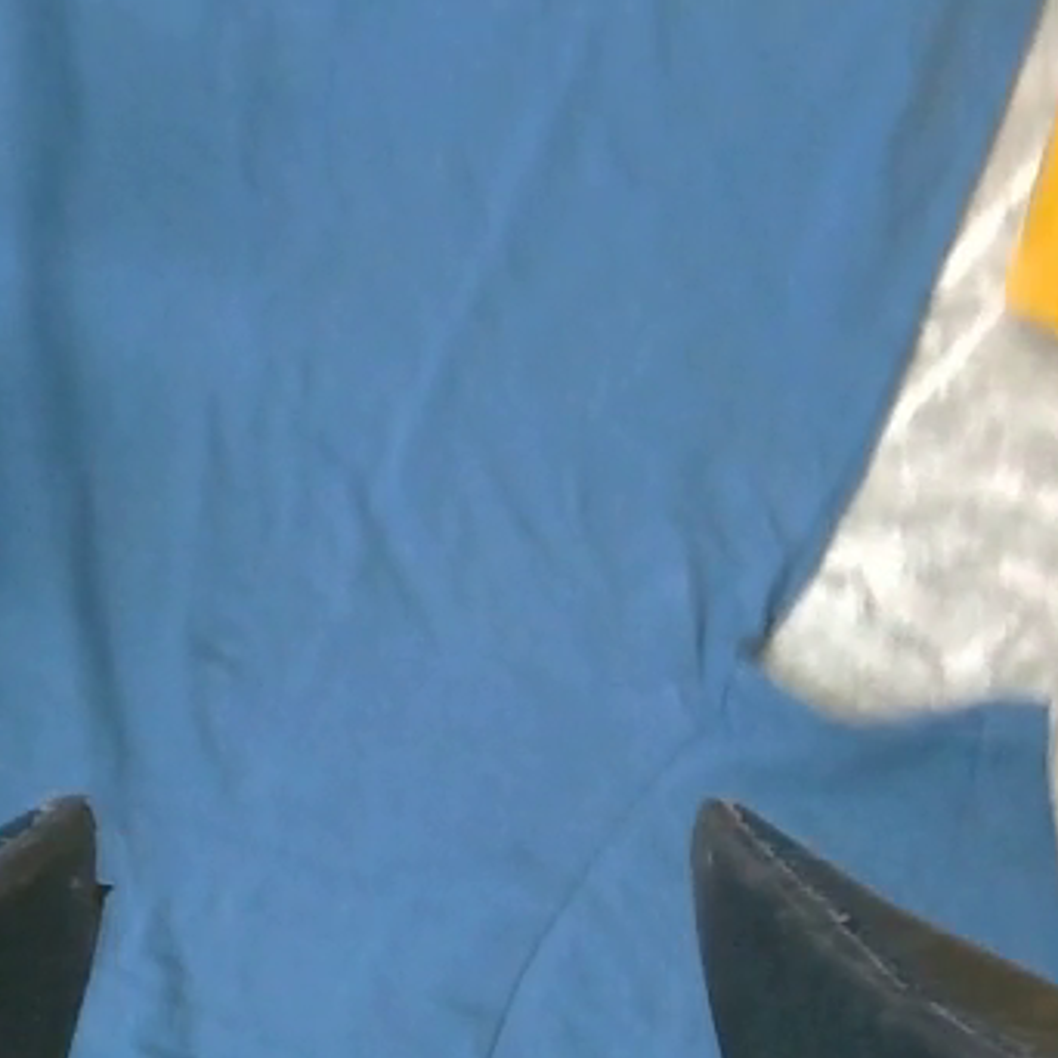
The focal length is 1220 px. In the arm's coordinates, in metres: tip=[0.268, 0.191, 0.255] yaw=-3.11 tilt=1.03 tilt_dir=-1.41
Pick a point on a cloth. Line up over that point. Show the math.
Cloth: pixel (360, 354)
Where the gripper would land: (585, 848)
Gap right in the image ≈ -0.076 m
Gap up in the image ≈ 0.169 m
Image right, in the arm's axes = (cos(yaw), sin(yaw)) = (cos(-3.11), sin(-3.11)) = (-1.000, -0.032)
Image up, in the arm's axes = (-sin(yaw), cos(yaw)) = (0.032, -1.000)
Move = gap right × image right + gap up × image up = -0.076 × (-1.000, -0.032) + 0.169 × (0.032, -1.000) = (0.081, -0.167) m
New position = tip + move = (0.268, 0.191) + (0.081, -0.167) = (0.349, 0.024) m
Length of the move = √(0.081² + (-0.167)²) = 0.186 m
Lined up before moving (within 0.02 m)? 0.186 ≥ 0.02, so no
